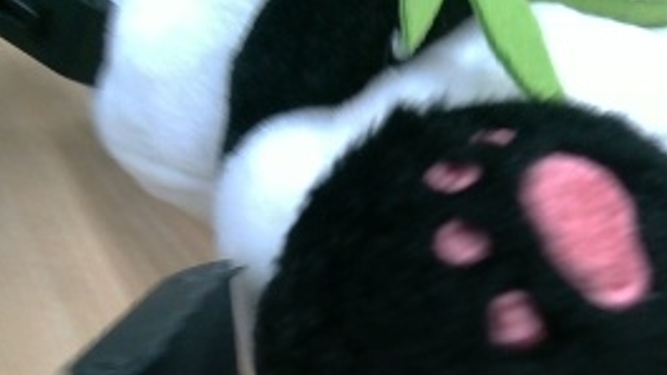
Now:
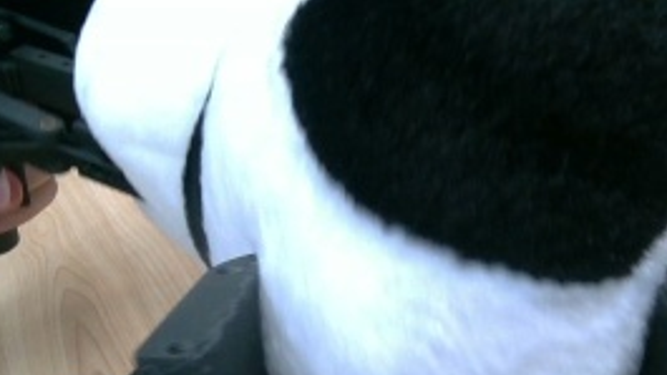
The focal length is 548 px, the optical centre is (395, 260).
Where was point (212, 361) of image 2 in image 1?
on the gripper
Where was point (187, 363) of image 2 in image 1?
on the gripper
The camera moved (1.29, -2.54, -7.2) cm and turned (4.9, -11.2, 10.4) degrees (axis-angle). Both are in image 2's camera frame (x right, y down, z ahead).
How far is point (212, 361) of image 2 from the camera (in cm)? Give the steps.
In image 1: it moves with the camera, so can't triangulate
Depth by eye ≈ 6.9 cm
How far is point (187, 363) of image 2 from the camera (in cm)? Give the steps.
In image 1: it moves with the camera, so can't triangulate
Depth by eye ≈ 6.7 cm
